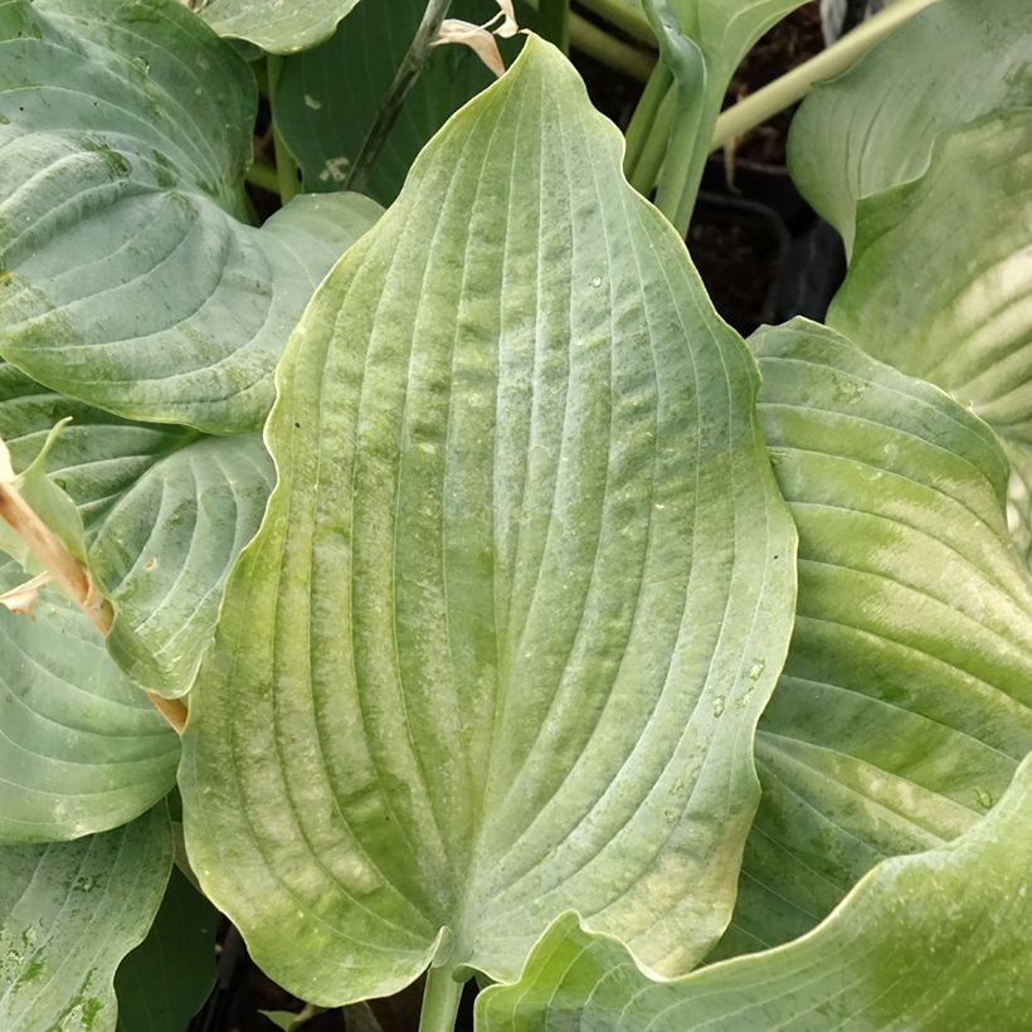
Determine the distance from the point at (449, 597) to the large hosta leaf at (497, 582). ~13 mm
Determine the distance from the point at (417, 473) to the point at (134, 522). ~91 mm
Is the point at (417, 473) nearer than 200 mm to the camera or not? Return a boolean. false
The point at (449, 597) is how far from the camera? ~430 mm
